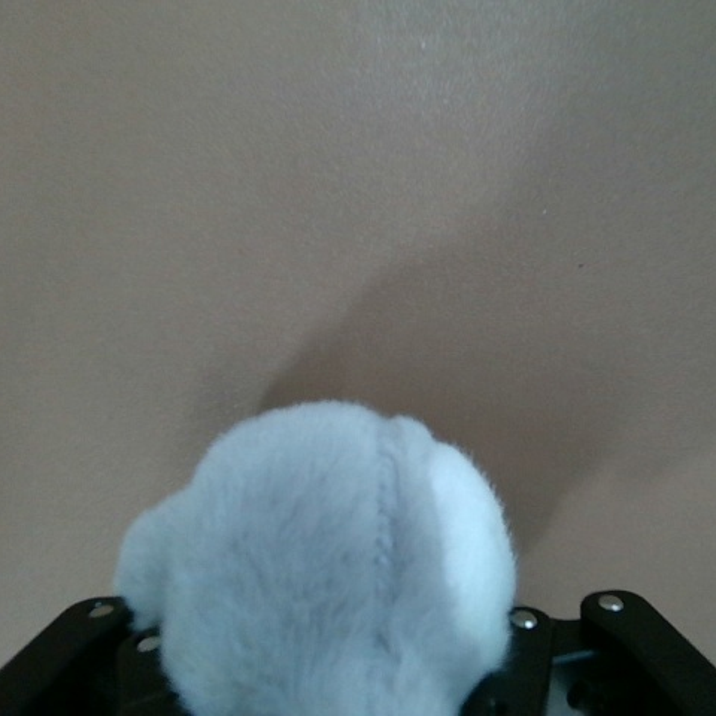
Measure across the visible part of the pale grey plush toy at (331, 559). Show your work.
Actual span ~ 7.9 cm
Edge pixels: (120, 559), (513, 559)
Span in the image = 513 - 120 = 393 px
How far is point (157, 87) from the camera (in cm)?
15.7
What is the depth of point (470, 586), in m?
0.10
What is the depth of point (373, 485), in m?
0.11
